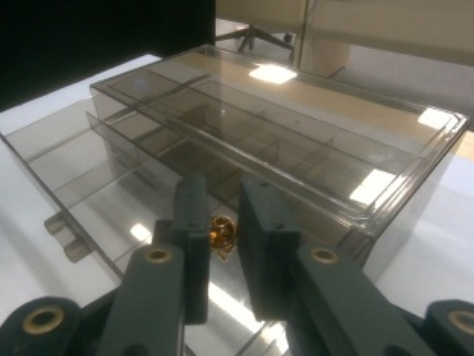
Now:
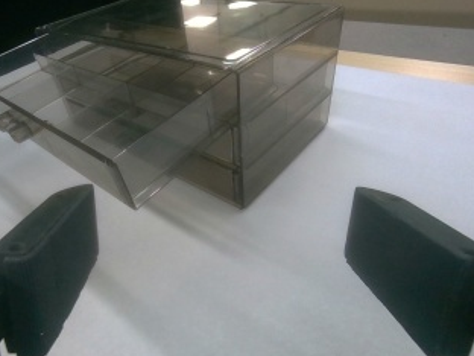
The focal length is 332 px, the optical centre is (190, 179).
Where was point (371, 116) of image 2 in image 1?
[464, 224]
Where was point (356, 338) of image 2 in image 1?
out of view
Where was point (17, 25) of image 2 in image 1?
[49, 29]
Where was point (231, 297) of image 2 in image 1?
out of view
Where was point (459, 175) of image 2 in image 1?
out of view
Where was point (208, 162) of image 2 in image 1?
hidden
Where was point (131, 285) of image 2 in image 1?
out of view
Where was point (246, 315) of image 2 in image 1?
out of view
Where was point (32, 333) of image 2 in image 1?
on the gripper
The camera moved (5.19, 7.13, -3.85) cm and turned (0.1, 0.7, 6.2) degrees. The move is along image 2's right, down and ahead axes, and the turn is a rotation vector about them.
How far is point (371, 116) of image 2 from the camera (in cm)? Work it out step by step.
In image 1: (464, 224)
Lens distortion: small
Without the rotation = (464, 224) rotated by (-0.1, -0.7, -6.2) degrees = (461, 195)
Shift in x = 461 − 371 = 90 px
Pixels from centre = 461 − 190 = 271 px
Depth = (focal length × move right − pixels from centre × move ahead) / shift = (332 × 5.19 − 271 × (-3.85)) / 90 = (1723.08 − (-1043.35)) / 90 = 2766.43 / 90 = 30.7 cm
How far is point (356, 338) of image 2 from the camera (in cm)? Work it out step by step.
In image 1: out of view, so can't triangulate
Depth ≈ 16.1 cm
